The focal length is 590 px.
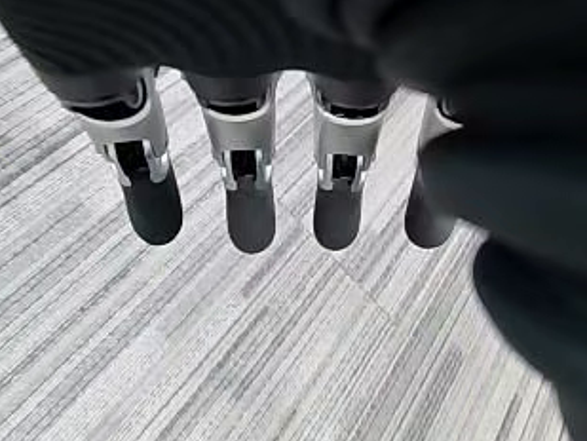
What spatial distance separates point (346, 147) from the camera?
15.0 centimetres

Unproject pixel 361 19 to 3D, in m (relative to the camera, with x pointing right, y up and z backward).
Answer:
(0.008, 0.023, -0.068)

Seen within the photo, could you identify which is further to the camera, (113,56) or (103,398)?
(103,398)

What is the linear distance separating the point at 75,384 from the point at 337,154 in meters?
0.481

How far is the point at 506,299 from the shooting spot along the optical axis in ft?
0.259

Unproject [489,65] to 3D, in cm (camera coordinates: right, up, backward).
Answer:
(2.1, 1.6, -6.1)

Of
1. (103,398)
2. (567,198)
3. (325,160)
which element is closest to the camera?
(567,198)

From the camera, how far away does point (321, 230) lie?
0.593ft

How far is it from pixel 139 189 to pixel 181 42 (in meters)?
0.084

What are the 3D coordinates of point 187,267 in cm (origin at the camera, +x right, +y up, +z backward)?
(-10.7, -4.7, -61.9)

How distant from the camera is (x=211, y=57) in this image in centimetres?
9.1

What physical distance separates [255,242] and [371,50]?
0.132 metres

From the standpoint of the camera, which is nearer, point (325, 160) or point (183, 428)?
point (325, 160)

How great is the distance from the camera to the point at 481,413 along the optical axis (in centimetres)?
75.6

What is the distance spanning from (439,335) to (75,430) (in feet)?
1.410

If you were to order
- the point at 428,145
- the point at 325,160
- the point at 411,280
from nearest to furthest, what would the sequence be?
the point at 428,145 → the point at 325,160 → the point at 411,280

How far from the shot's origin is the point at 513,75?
6.0 centimetres

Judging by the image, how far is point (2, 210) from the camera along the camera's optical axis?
0.555 meters

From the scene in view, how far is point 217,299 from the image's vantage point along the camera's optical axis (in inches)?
24.68

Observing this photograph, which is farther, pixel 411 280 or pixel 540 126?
pixel 411 280

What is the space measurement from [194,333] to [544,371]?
1.830 ft

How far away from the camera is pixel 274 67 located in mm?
95

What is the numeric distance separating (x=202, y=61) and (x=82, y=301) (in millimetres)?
520
